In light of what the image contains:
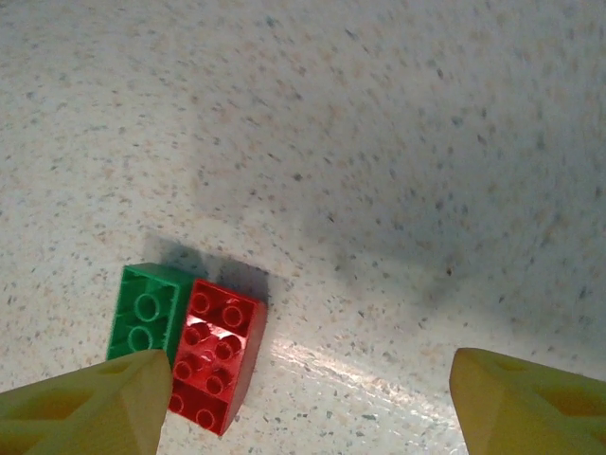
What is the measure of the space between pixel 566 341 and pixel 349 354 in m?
0.084

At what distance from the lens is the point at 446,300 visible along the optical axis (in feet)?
0.495

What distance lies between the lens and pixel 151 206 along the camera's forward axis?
7.61 inches

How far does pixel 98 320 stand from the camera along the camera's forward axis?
20.5cm

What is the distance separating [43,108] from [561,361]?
0.947 feet

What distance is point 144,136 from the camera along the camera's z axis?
19.4 centimetres

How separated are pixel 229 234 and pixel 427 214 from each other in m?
0.091

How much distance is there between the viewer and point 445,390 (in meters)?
0.151

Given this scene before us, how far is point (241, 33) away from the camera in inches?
6.97

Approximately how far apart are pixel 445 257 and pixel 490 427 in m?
0.083

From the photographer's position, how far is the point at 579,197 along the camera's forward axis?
0.137m

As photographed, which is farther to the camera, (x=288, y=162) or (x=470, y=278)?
(x=288, y=162)

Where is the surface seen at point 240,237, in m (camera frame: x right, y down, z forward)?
(-0.030, 0.003, 0.178)

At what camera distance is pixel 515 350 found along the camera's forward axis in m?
0.144

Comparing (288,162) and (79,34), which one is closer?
(288,162)

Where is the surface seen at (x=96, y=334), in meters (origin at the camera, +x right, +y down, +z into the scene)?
(-0.116, 0.057, 0.205)

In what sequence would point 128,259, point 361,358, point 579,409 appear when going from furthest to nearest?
point 128,259, point 361,358, point 579,409

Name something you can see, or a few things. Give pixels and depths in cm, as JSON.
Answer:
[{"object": "speckled cream counter", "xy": [398, 142], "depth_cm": 15.6}, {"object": "green brick", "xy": [144, 315], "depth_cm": 17.0}]
